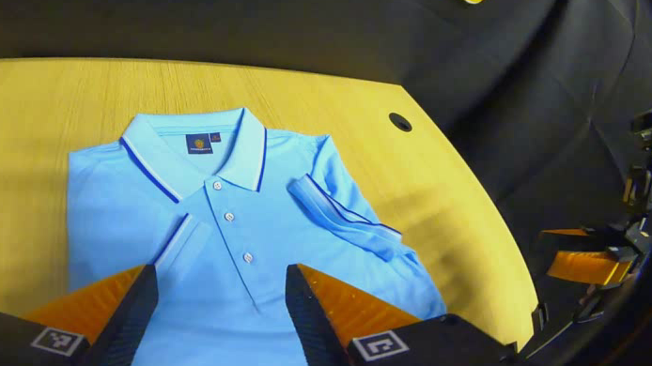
Prompt: Between pixel <374, 302> and pixel <181, 90>, which is at greater depth?
[a] pixel <374, 302>
[b] pixel <181, 90>
Response: [b]

Prompt: Between pixel <172, 238> and pixel <179, 132>, which is at greater depth?
[a] pixel <179, 132>
[b] pixel <172, 238>
Response: [a]

Prompt: Between pixel <335, 12> and pixel <39, 283>, which is at greater depth?
[a] pixel <335, 12>
[b] pixel <39, 283>
Response: [a]

Prompt: how far away is pixel <266, 313> from the camera in this shot
[a] 23.8 cm
[b] 50.6 cm
Response: [a]

